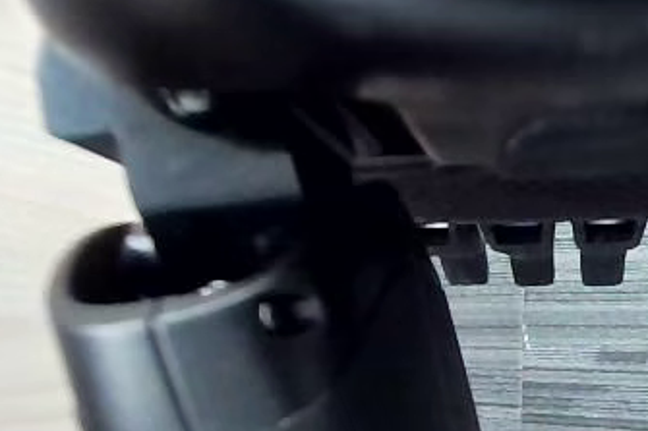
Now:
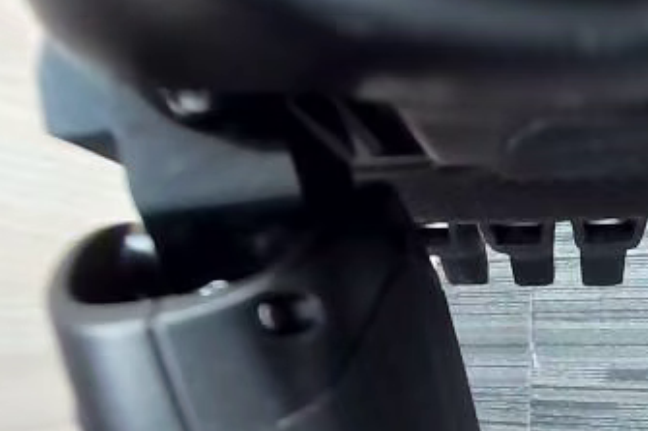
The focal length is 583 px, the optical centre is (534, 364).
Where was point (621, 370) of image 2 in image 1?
[612, 352]
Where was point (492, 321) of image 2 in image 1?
[484, 303]
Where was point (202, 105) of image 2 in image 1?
on the gripper
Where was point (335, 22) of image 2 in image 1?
on the gripper
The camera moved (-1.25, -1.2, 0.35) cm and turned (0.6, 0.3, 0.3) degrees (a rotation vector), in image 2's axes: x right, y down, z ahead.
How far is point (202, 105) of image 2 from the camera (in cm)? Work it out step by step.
Match in image 1: it moves with the camera, so can't triangulate
Depth by eye ~ 4.7 cm
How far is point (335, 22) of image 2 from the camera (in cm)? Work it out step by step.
Match in image 1: it moves with the camera, so can't triangulate
Depth by eye ~ 4.0 cm
